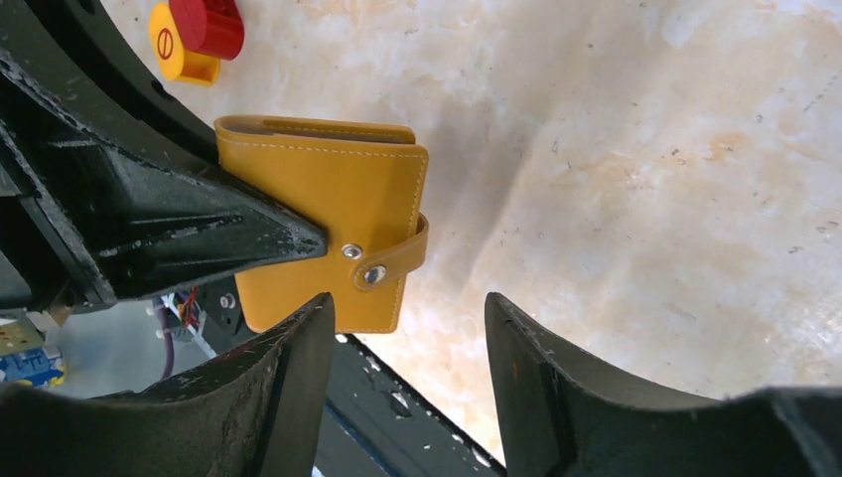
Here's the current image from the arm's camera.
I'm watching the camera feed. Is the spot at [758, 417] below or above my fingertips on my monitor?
In the image, the spot at [758, 417] is below the fingertips.
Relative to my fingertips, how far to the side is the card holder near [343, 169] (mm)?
Should be 25 mm left.
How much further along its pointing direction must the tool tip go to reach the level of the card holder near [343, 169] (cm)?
Roughly 4.3 cm.
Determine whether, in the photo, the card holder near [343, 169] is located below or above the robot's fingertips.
The card holder near [343, 169] appears above the robot's fingertips in the photo.
